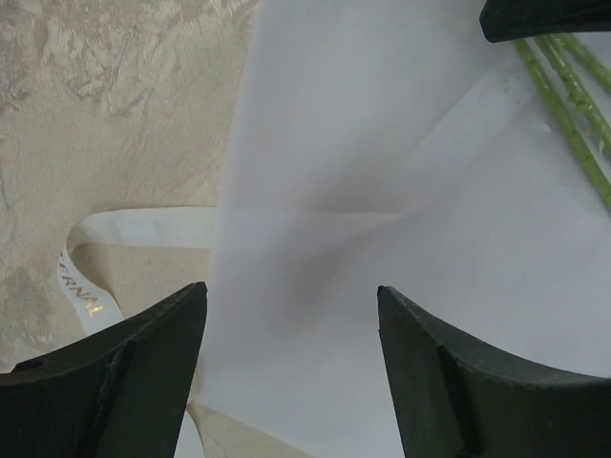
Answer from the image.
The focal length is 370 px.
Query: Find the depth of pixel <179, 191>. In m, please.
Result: 0.214
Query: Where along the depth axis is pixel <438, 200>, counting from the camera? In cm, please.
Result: 19.2
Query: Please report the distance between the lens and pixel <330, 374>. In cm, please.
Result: 22.4
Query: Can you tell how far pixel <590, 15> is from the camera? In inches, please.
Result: 4.6
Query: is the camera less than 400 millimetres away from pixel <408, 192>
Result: yes
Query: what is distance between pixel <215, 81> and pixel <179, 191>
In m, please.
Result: 0.064
